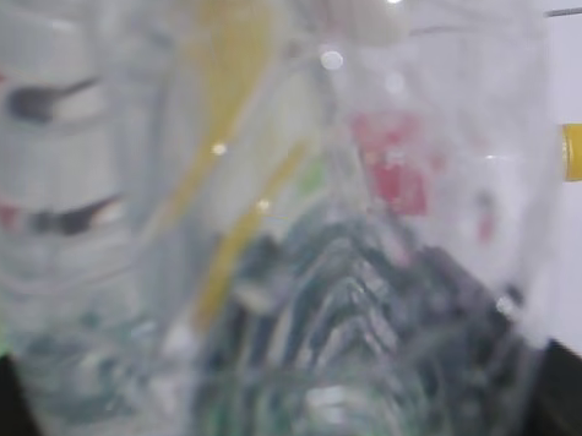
The estimated depth of pixel (571, 320) from the camera is 37.0 cm.
From the lens, pixel (132, 284) is about 10.8 cm away.
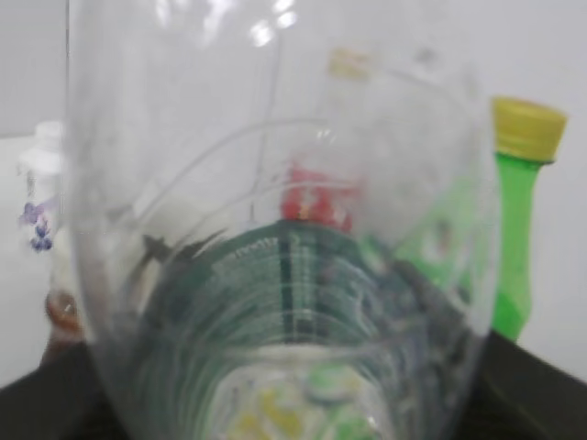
The estimated depth of pixel (548, 43) from the camera is 31.2 cm.
From the lens, pixel (458, 418) is about 7.8 cm away.
